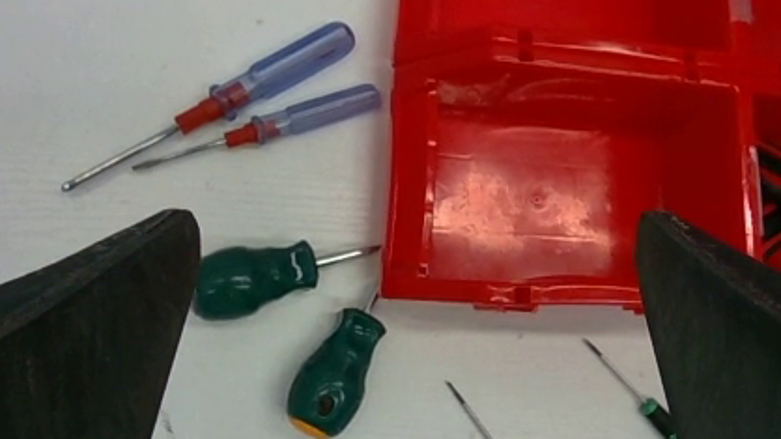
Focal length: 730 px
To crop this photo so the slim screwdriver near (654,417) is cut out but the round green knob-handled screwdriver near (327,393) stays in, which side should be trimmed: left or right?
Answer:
right
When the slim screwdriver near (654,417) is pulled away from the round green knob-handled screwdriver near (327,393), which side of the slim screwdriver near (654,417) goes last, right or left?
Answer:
left
